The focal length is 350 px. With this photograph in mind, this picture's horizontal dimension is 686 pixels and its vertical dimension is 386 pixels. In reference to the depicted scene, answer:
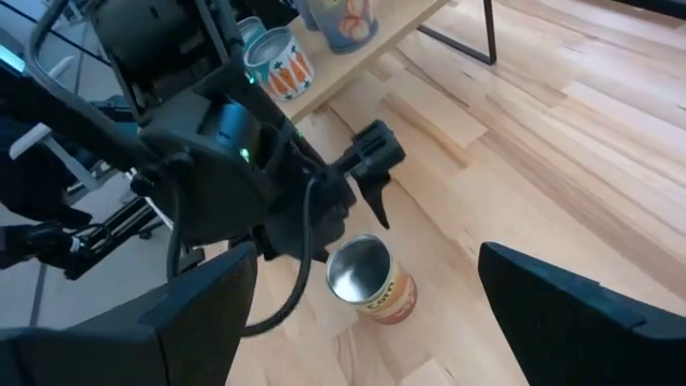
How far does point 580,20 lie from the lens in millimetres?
484

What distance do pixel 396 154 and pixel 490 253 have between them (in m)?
0.18

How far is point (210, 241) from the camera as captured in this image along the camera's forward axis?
21.2 centimetres

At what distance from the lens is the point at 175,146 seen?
175mm

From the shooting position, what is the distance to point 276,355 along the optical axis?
428mm

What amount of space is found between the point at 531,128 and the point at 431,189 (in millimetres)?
145

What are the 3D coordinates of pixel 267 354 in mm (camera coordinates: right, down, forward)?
(-92, 199, 434)

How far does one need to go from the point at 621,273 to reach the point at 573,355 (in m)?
0.33

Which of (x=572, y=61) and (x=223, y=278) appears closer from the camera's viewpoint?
(x=223, y=278)

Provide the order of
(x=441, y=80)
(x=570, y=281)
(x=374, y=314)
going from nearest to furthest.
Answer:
(x=570, y=281)
(x=374, y=314)
(x=441, y=80)

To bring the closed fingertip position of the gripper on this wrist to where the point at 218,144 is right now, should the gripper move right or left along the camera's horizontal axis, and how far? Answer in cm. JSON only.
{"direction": "left", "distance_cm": 7.4}

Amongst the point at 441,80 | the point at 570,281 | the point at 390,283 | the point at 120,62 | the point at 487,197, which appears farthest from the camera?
the point at 441,80

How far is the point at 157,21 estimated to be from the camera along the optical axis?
7.90 inches

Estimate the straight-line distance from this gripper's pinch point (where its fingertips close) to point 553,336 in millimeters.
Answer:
51

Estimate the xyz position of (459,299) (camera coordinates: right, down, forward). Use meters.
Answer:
(0.126, 0.111, 0.369)

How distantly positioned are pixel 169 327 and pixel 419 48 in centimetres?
63.0

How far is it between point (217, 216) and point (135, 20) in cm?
12.4

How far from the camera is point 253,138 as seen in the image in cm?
20.6

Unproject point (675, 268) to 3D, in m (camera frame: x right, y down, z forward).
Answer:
(0.297, 0.065, 0.306)

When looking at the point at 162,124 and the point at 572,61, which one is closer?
the point at 162,124

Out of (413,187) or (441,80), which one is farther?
(441,80)

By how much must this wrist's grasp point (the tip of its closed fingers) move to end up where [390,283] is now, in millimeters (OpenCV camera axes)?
(36, 63, 213)

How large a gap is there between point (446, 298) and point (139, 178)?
0.32m

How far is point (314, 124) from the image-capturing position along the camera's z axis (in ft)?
2.03

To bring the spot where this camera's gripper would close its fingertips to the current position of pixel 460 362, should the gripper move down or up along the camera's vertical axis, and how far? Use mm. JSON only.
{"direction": "down", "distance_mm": 146}

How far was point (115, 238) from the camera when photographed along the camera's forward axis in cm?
68.4

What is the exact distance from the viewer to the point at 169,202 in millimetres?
192
